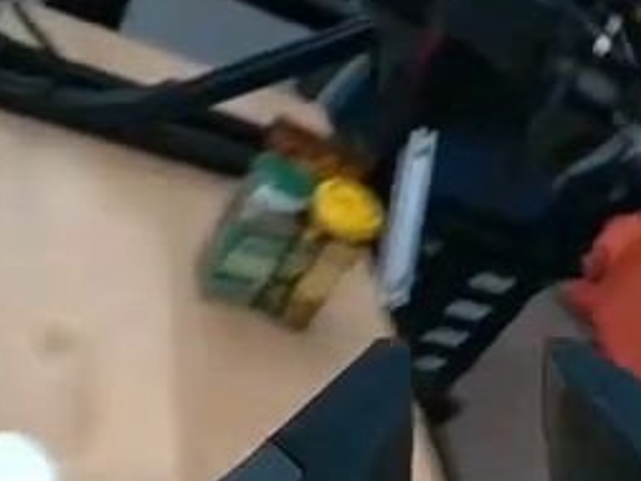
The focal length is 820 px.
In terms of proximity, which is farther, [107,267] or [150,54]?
[150,54]

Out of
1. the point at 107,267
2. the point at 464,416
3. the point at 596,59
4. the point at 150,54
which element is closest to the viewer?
the point at 596,59

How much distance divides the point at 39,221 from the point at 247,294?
0.146 m

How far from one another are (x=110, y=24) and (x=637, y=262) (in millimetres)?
1909

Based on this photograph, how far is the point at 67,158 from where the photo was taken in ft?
2.056

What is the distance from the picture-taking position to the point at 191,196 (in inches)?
26.24

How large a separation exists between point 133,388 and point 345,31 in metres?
0.317

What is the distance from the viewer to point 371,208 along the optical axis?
56.5cm

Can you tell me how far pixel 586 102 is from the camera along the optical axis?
32.9 centimetres

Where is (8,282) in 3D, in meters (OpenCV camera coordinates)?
(-0.186, 0.025, 0.513)

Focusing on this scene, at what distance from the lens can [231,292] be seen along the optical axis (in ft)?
1.924

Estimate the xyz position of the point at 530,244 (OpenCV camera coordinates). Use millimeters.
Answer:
(222, 4, 848)

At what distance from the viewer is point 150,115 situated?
663 millimetres

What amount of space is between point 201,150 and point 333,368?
8.79 inches

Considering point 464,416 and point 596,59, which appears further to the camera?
point 464,416

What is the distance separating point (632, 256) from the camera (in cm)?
240.1

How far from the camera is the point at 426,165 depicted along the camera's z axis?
71.7 cm

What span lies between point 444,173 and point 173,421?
18.40 inches

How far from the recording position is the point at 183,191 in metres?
0.664

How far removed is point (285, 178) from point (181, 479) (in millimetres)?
201

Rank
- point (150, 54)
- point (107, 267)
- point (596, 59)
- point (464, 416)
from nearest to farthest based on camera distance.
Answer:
point (596, 59) → point (107, 267) → point (150, 54) → point (464, 416)

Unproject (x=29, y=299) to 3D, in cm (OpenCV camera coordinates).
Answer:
(-17.3, 3.6, 51.0)

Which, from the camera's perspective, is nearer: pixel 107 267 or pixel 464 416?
pixel 107 267
